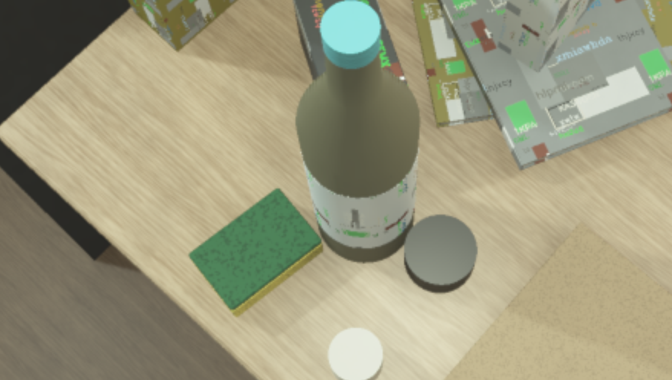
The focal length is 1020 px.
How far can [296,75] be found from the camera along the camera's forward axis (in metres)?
0.843

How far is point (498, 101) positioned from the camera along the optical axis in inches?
31.57

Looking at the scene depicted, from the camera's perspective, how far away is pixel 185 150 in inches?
32.49

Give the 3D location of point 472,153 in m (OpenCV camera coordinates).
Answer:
(0.109, -0.029, 0.811)

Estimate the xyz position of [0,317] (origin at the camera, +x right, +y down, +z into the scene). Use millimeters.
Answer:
(-572, 219, 1771)

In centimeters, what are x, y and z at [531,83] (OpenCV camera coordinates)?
(15.6, -8.4, 80.6)

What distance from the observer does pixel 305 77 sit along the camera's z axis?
84.2 centimetres

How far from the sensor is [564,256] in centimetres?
74.8

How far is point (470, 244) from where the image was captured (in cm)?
75.8

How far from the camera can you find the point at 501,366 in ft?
2.372

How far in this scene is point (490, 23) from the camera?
82.6 cm

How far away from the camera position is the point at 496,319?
0.735 meters
